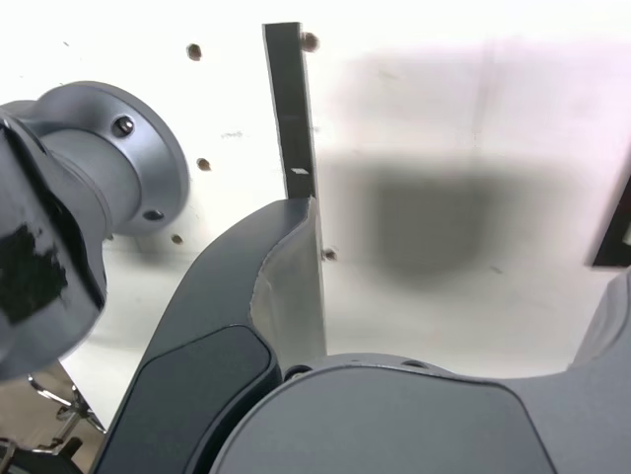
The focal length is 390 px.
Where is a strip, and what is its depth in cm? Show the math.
Position in the image: (291, 129)
Endpoints: (274, 112), (309, 108)
Size in the image = √((309 − 274)² + (112 − 108)²) = 35 px
Actual size ≈ 2.0 cm
Distance = focal length × actual size ÷ size in the image = 390 × 2.0 ÷ 35 = 22.3 cm
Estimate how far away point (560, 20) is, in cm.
17.3
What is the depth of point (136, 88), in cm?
22.6
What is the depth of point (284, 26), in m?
0.194
